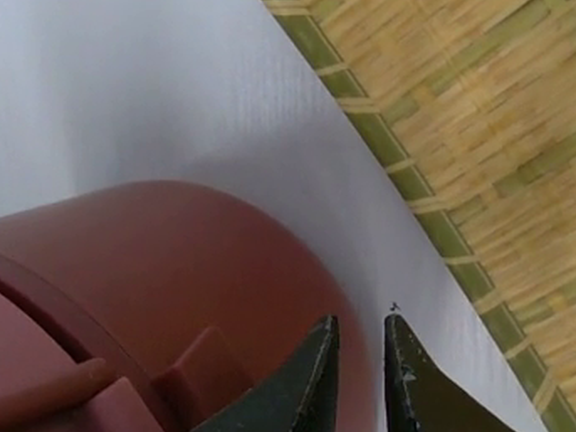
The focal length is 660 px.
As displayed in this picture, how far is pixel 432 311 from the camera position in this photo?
8.00 inches

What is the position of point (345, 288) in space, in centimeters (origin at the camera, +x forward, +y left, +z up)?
(21.7, -1.9, -2.4)

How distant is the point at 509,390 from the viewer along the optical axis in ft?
0.646

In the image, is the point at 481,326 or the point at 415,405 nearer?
the point at 415,405

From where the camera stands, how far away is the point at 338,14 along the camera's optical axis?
0.178 metres

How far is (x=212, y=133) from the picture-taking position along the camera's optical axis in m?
0.229

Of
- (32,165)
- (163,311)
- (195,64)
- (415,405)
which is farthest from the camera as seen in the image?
(32,165)

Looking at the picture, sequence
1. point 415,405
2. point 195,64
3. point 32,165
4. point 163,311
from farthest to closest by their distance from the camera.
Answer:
point 32,165 → point 195,64 → point 163,311 → point 415,405

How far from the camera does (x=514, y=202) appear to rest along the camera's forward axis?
174 millimetres

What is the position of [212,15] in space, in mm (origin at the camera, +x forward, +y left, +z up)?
(217, 24, 64)

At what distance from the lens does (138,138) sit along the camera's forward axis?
246mm

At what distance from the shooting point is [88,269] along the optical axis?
0.159m

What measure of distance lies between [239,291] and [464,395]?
0.293 feet

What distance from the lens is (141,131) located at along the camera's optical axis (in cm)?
24.5

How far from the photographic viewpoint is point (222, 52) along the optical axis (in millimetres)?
218

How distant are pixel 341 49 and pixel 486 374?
10.8 centimetres

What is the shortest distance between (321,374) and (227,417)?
23mm

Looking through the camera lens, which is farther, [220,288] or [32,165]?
[32,165]

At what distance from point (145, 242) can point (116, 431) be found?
6.4cm

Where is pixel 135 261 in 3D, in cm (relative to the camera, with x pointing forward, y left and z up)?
(16.8, 3.7, -1.1)

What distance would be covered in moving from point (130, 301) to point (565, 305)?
11.3 centimetres

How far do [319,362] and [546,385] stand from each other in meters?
0.094

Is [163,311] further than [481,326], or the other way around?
[481,326]
